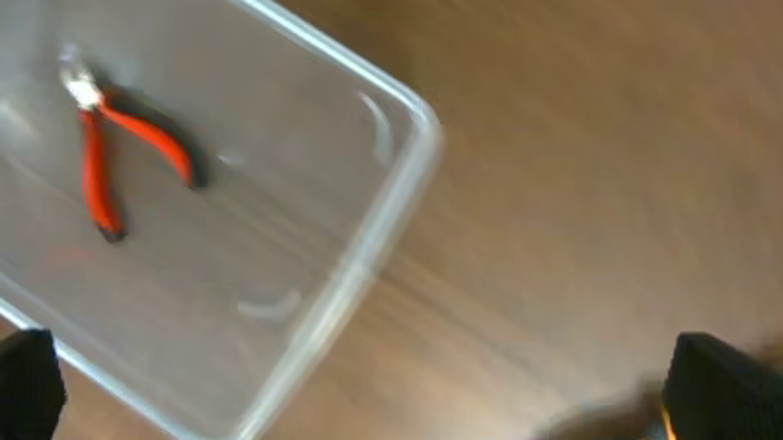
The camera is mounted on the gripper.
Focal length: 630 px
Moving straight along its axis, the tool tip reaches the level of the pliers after 28.1 centimeters.
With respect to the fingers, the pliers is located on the left.
